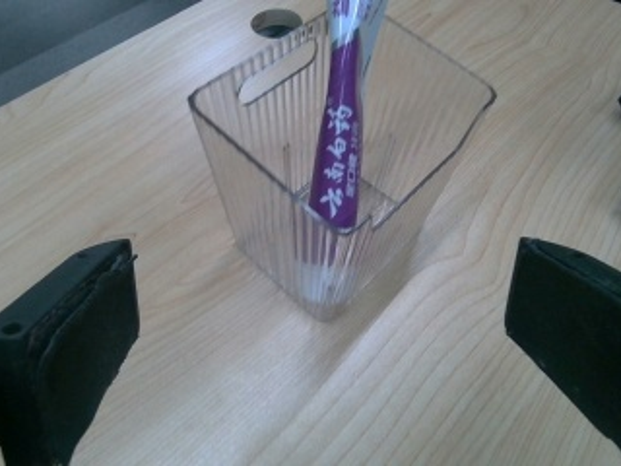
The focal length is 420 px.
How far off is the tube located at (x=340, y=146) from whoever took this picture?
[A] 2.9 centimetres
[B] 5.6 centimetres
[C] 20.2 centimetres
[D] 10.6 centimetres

C

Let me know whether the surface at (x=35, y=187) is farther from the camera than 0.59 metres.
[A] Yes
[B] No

B

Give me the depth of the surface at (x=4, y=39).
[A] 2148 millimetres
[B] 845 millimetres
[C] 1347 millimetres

C

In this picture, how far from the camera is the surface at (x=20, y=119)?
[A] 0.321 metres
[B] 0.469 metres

A

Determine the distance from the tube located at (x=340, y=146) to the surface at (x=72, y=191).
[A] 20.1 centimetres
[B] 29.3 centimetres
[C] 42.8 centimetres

A

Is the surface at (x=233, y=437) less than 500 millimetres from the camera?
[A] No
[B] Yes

B

